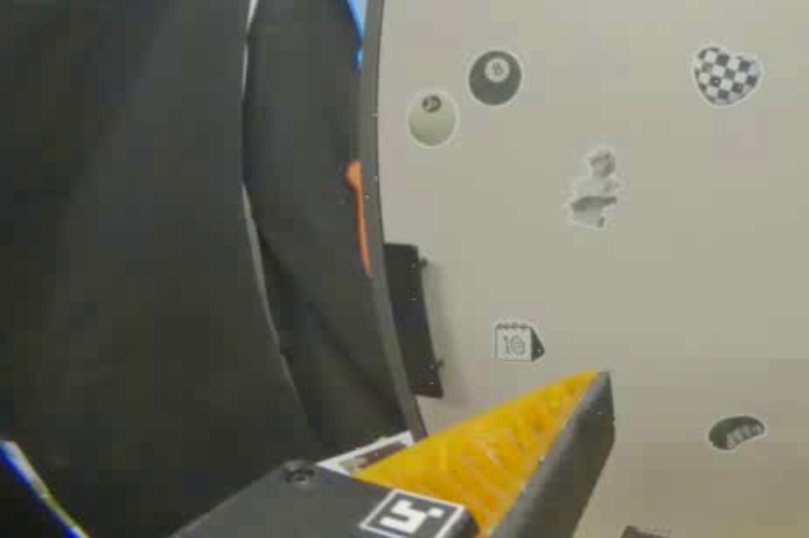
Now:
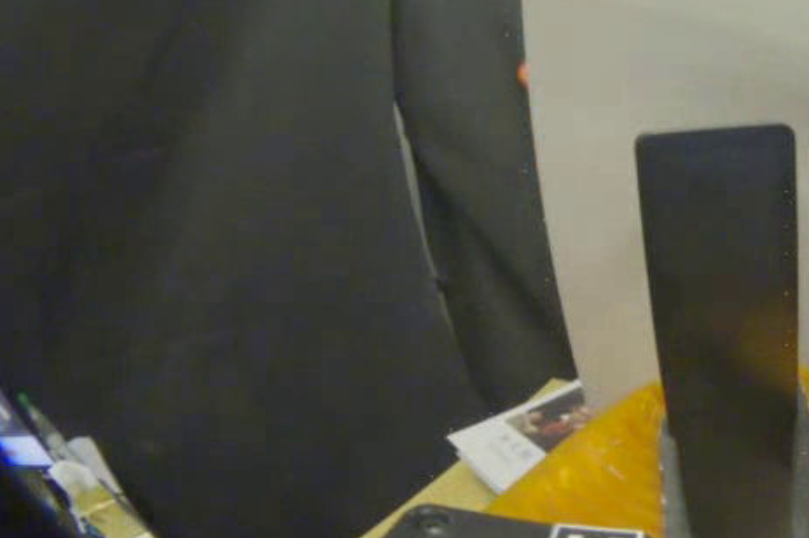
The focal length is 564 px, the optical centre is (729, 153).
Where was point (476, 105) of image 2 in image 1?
[308, 193]
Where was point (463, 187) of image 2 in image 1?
[298, 264]
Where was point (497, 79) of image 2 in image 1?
[328, 176]
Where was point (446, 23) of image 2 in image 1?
[288, 116]
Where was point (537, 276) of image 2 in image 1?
[358, 346]
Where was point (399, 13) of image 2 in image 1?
[252, 101]
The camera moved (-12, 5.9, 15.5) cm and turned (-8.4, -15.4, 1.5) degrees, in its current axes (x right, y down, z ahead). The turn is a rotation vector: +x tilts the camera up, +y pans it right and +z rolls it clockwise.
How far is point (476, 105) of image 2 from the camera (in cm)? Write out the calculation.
Match in image 1: (308, 193)
Lens distortion: too large to triangulate
Depth by eye ≈ 88.4 cm
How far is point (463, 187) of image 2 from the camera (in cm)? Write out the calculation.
Match in image 1: (298, 264)
Lens distortion: too large to triangulate
Depth by eye ≈ 90.0 cm
